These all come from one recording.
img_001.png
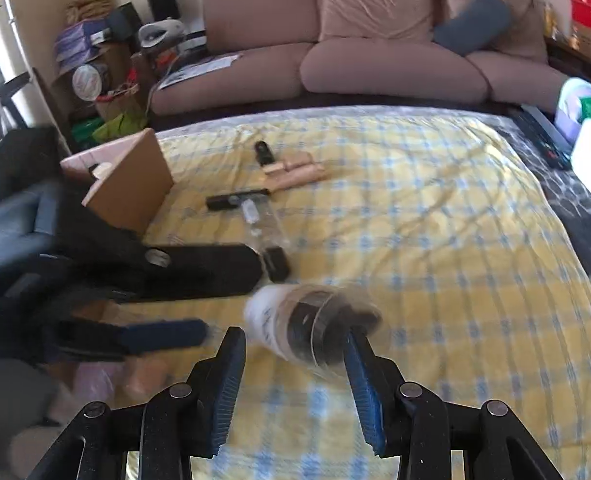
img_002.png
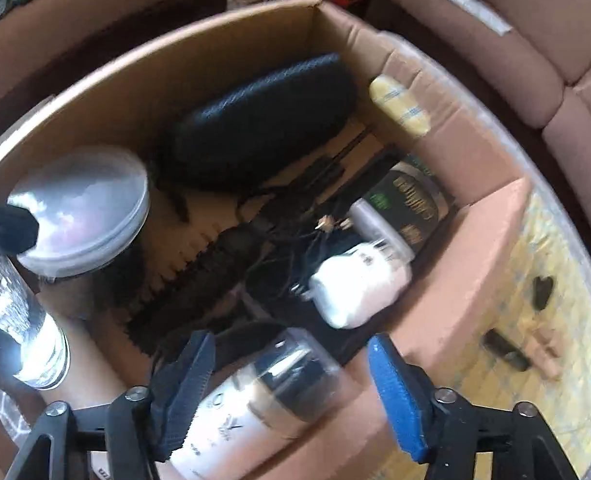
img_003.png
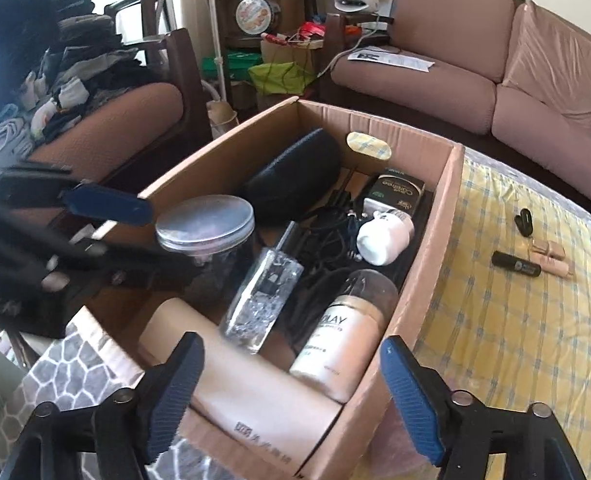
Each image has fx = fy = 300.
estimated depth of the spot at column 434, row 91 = 80.9 cm
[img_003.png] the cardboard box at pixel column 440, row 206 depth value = 21.4 cm
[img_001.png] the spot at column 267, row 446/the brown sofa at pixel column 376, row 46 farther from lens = the brown sofa at pixel column 376, row 46
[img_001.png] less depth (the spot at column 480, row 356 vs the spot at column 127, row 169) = the spot at column 480, row 356
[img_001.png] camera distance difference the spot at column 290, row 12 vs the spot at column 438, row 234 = 87.0 cm
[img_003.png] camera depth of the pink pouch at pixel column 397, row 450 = 15.6 cm
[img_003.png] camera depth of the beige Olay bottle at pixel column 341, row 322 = 19.4 cm
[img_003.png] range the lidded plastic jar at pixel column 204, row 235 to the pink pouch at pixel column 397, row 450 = 20.6 cm
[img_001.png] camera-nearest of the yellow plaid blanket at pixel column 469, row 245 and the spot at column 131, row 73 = the yellow plaid blanket at pixel column 469, row 245
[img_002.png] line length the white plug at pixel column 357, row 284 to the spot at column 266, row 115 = 10.9 cm
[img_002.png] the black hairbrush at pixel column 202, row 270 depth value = 17.7 cm
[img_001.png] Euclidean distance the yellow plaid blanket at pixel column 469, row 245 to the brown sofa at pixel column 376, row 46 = 93.5 cm
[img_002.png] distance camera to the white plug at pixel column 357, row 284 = 15.0 cm
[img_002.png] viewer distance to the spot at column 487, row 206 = 18.3 cm
